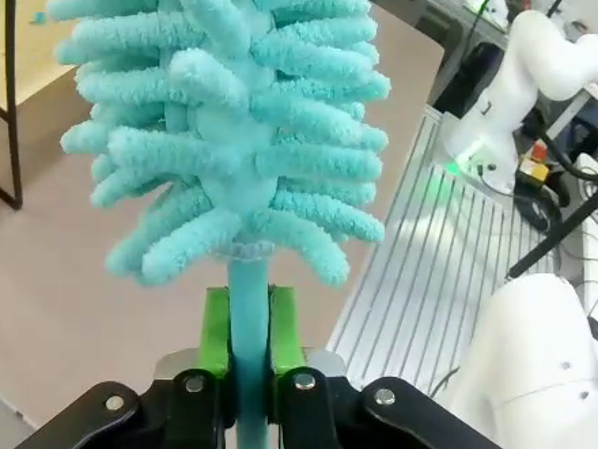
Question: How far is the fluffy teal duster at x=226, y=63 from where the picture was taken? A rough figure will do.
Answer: Close to 9 cm.

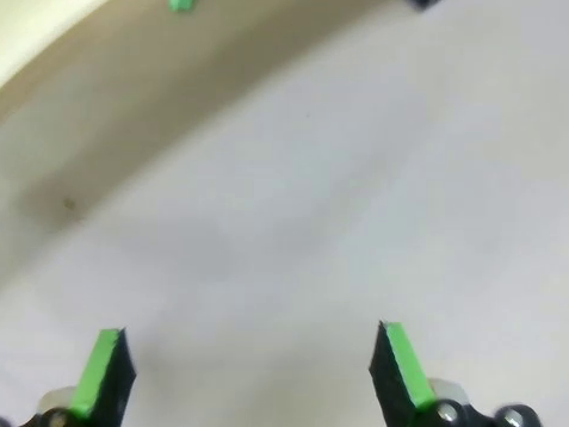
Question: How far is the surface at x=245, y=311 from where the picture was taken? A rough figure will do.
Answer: Close to 25 cm.

